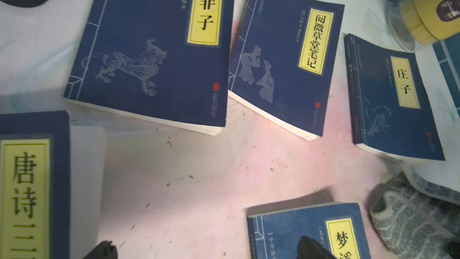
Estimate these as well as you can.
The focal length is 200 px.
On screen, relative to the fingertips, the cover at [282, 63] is higher.
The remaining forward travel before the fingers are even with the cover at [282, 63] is 18.6 centimetres.
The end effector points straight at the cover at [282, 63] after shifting 9.2 centimetres right and 4.7 centimetres up.
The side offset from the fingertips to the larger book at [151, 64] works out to 4.9 centimetres left.
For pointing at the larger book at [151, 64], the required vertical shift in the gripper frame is up.
